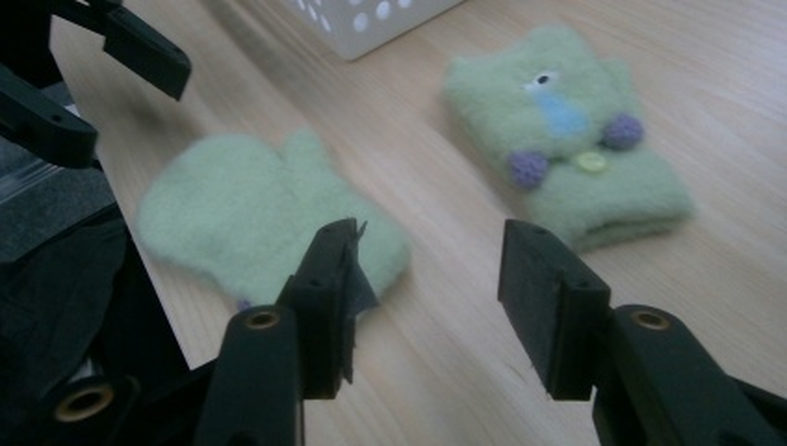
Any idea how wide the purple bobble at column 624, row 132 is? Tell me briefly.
16 millimeters
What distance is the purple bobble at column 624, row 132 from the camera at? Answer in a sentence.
The camera is 161 millimeters from the purple bobble at column 624, row 132.
